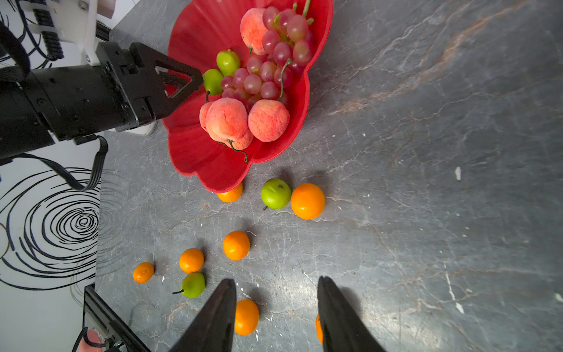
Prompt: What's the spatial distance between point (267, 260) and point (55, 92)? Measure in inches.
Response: Around 9.6 in.

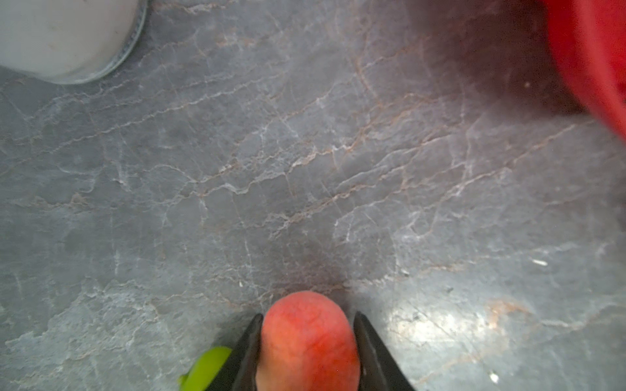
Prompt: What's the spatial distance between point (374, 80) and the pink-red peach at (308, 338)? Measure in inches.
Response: Around 4.0 in.

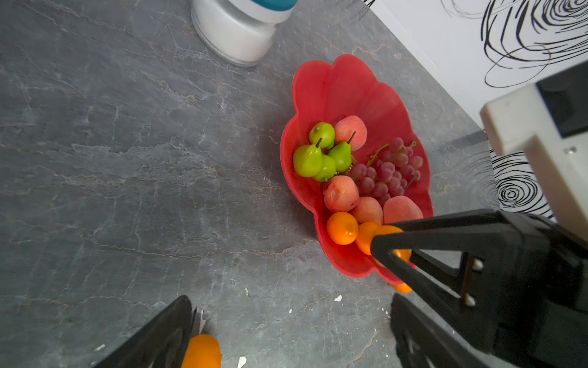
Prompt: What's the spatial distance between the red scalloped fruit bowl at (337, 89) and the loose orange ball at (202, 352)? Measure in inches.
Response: Around 11.1 in.

